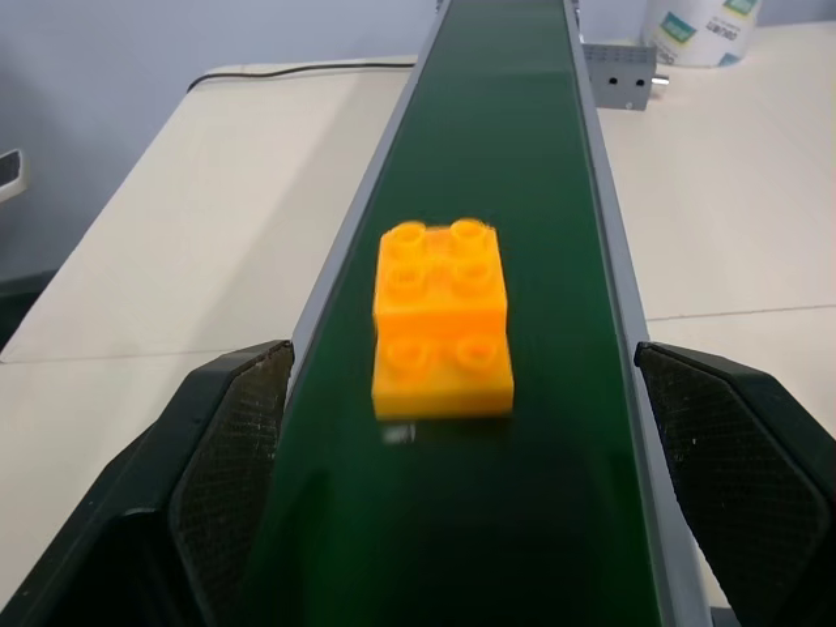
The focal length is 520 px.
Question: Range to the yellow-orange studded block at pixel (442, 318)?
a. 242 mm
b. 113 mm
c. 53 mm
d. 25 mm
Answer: b. 113 mm

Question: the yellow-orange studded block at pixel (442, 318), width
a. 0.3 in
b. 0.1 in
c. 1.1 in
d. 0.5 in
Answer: c. 1.1 in

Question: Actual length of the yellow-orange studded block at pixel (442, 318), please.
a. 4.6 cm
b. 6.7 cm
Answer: a. 4.6 cm

